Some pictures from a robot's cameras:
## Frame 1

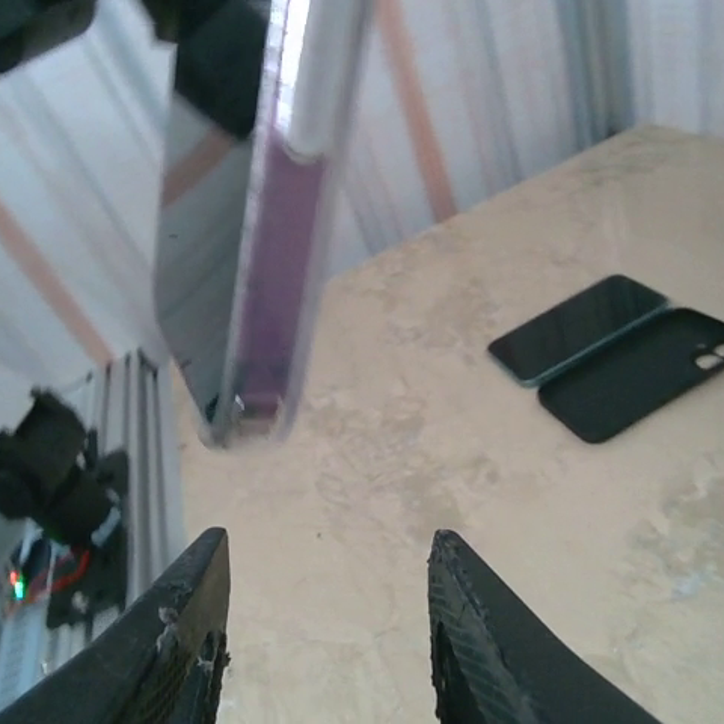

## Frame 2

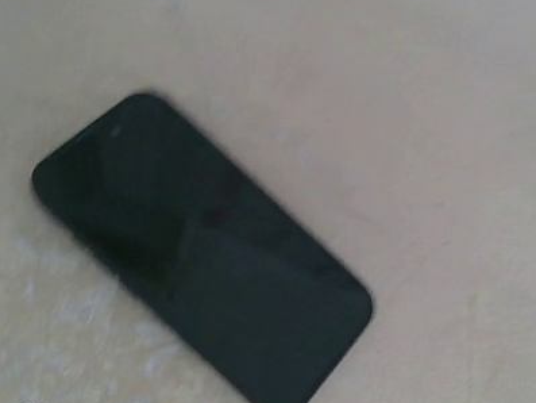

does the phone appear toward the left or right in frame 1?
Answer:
right
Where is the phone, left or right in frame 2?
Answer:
left
